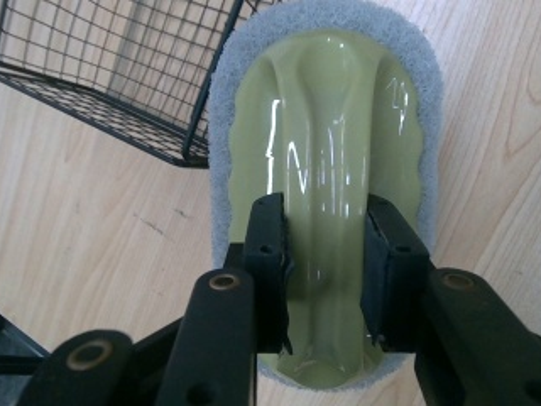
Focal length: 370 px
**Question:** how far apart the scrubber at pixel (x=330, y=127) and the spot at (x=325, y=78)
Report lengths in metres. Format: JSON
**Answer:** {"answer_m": 0.012}

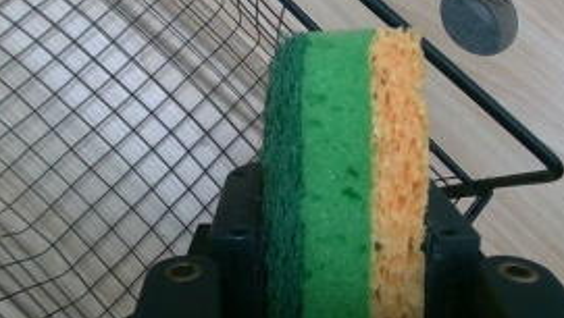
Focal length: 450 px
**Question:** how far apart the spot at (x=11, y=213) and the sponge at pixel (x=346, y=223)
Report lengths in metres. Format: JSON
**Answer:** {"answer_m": 0.190}

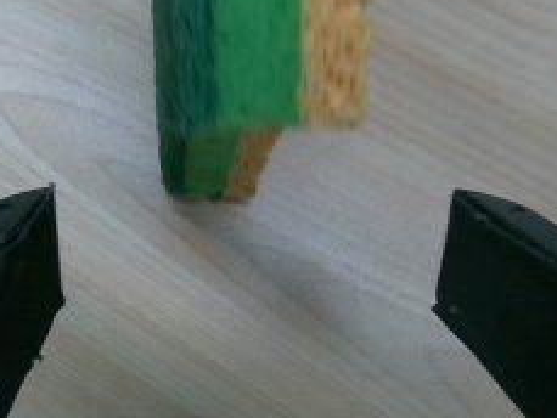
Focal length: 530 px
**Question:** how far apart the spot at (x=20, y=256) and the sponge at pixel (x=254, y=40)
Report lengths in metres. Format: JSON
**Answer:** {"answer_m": 0.047}

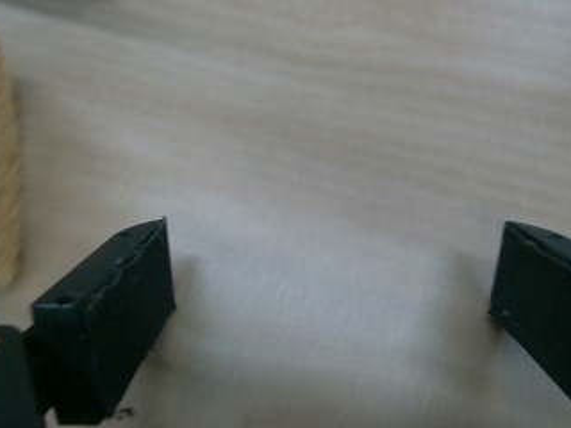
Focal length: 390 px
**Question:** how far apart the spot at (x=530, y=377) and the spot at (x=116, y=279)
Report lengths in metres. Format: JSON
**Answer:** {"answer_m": 0.100}

